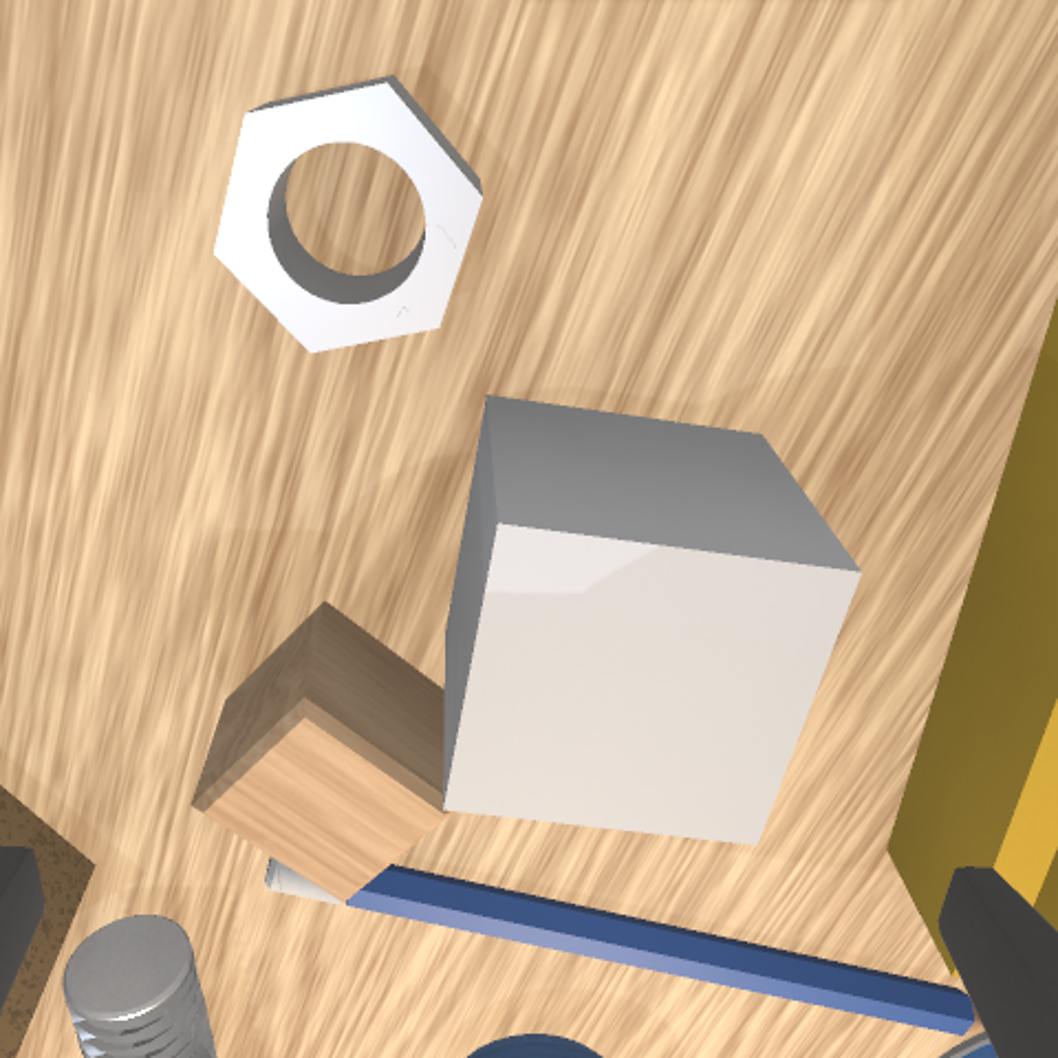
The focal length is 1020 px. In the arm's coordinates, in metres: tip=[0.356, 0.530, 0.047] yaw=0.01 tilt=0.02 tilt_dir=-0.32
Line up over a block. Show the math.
Block: at (329, 754)
Where the gripper would land: (489, 805)
Offset right in the picture ≈ -0.020 m
Offset up in the picture ≈ -0.003 m
Picture right, in the arm's axes = (cos(yaw), sin(yaw)) = (cos(0.01), sin(0.01)) = (1.000, 0.010)
Picture up, in the arm's axes = (-sin(yaw), cos(yaw)) = (-0.010, 1.000)
Move = offset right * picture right + offset up * picture up = -0.020 * (1.000, 0.010) + (-0.003) * (-0.010, 1.000) = (-0.020, -0.003) m
Goal = tip + move = (0.356, 0.530) + (-0.020, -0.003) = (0.336, 0.527) m
Length of the move = sqrt((-0.020)^2 + (-0.003)^2) = 0.02022 m
Lined up to begin with (within 0.02 m)? 0.02022 >= 0.02, so no
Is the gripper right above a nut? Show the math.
Nut: at (292, 270)
Where the gripper would land: (489, 805)
Offset right in the picture ≈ -0.023 m
Offset up in the picture ≈ 0.054 m
Picture right, in the arm's axes = (cos(yaw), sin(yaw)) = (cos(0.01), sin(0.01)) = (1.000, 0.010)
Picture up, in the arm's axes = (-sin(yaw), cos(yaw)) = (-0.010, 1.000)
Move = offset right * picture right + offset up * picture up = -0.023 * (1.000, 0.010) + 0.054 * (-0.010, 1.000) = (-0.024, 0.054) m
Goal = tip + move = (0.356, 0.530) + (-0.024, 0.054) = (0.332, 0.584) m
Length of the move = sqrt((-0.024)^2 + 0.054^2) = 0.059 m
Lined up (within 0.02 m)? 0.059 >= 0.02, so no
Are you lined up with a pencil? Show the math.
Pencil: at (649, 946)
Where the gripper would land: (489, 805)
Offset right in the picture ≈ 0.029 m
Offset up in the picture ≈ -0.057 m
Picture right, in the arm's axes = (cos(yaw), sin(yaw)) = (cos(0.01), sin(0.01)) = (1.000, 0.010)
Picture up, in the arm's axes = (-sin(yaw), cos(yaw)) = (-0.010, 1.000)
Move = offset right * picture right + offset up * picture up = 0.029 * (1.000, 0.010) + (-0.057) * (-0.010, 1.000) = (0.030, -0.057) m
Goal = tip + move = (0.356, 0.530) + (0.030, -0.057) = (0.386, 0.473) m
Length of the move = sqrt(0.030^2 + (-0.057)^2) = 0.064 m
Lined up (within 0.02 m)? 0.064 >= 0.02, so no
